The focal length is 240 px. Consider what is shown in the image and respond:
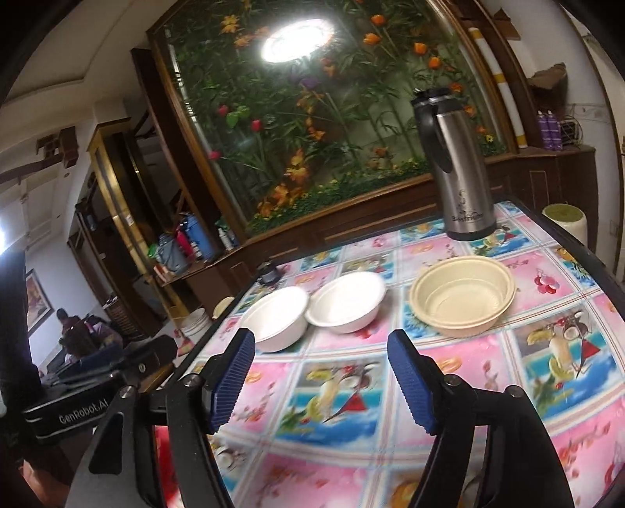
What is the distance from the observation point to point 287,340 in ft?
1.181

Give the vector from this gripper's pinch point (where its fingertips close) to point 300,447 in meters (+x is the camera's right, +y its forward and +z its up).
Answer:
(-0.021, 0.082, -0.161)

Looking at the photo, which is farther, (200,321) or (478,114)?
(200,321)

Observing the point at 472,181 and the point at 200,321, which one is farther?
the point at 200,321

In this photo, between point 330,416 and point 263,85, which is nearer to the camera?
point 330,416

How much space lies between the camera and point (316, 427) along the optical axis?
23.0cm

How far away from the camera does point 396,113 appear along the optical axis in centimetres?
103.1

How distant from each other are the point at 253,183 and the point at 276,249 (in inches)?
17.86

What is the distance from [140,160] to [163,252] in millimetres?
1097

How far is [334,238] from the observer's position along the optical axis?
1377 mm

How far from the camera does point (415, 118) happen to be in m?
0.365

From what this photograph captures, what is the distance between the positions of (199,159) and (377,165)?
1.119 metres

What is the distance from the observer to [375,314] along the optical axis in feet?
1.110

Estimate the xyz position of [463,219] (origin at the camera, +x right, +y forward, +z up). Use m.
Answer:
(0.279, 0.396, 0.095)

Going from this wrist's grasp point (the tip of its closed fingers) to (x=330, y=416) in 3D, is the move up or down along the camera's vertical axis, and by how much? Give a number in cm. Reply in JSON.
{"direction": "down", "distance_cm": 13.2}

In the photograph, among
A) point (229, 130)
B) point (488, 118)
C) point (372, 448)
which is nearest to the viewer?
point (372, 448)

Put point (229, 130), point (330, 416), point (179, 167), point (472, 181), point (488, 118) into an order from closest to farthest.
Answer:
point (330, 416) → point (472, 181) → point (488, 118) → point (229, 130) → point (179, 167)

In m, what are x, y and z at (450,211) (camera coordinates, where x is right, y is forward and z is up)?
(0.260, 0.416, 0.113)

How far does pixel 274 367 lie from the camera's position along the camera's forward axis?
353mm

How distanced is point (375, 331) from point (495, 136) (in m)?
1.296

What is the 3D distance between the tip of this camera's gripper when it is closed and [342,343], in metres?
0.225

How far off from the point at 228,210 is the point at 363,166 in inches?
35.35

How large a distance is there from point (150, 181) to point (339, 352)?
2.482 meters

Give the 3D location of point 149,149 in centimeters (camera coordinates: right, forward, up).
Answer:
(-291.7, 298.9, 203.9)

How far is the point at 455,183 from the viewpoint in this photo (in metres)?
0.372

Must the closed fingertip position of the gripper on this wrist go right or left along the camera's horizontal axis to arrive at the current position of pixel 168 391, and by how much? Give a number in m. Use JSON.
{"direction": "left", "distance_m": 0.055}

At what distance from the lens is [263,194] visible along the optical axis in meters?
1.438
